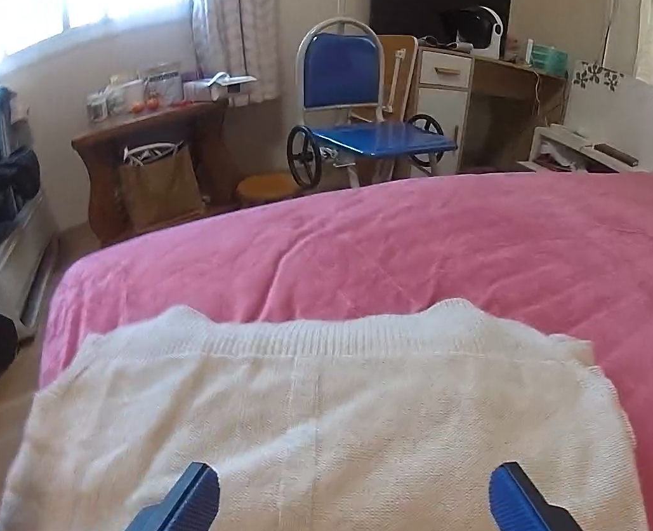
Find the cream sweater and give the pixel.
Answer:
(318,452)

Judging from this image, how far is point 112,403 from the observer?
0.27 m

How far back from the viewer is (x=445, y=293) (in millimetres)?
423

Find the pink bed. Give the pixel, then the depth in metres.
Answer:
(490, 242), 0.513 metres

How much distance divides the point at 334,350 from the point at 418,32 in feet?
5.93

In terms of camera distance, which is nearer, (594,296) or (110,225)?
(594,296)

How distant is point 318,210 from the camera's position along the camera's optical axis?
615 mm

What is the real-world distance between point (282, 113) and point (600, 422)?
75.56 inches

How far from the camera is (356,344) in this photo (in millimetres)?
319

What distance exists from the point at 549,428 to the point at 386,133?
1132mm

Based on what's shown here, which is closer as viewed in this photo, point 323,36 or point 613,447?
point 613,447

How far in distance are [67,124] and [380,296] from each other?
181.1cm

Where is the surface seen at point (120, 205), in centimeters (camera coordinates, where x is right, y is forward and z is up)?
(-74.1, 127.2, 25.2)

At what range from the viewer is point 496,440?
0.23 meters

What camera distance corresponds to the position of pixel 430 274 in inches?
17.91

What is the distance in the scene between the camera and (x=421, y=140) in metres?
1.17

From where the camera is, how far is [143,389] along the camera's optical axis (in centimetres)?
28.6

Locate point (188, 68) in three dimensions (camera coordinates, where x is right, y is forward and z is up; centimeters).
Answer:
(-63.3, 156.6, 93.8)

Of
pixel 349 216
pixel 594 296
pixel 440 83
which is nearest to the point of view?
pixel 594 296
